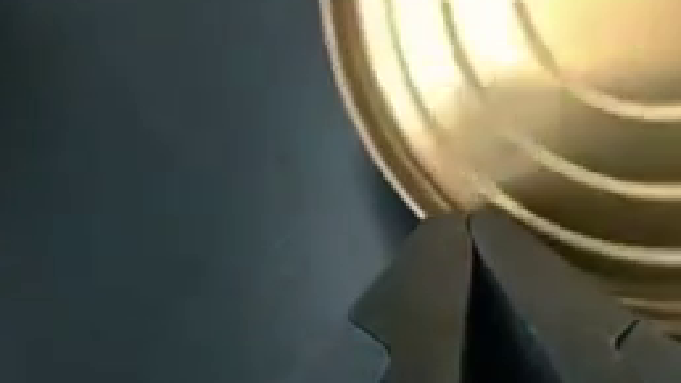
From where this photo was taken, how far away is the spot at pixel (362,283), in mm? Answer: About 131mm.
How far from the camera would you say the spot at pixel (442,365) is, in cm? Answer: About 6.7cm.
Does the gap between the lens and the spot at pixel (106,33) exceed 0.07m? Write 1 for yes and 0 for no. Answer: 1
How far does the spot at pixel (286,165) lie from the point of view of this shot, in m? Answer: About 0.137m.
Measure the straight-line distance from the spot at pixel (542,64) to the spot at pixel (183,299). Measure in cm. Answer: About 6.4cm.
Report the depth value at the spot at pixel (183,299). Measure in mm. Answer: About 133mm.
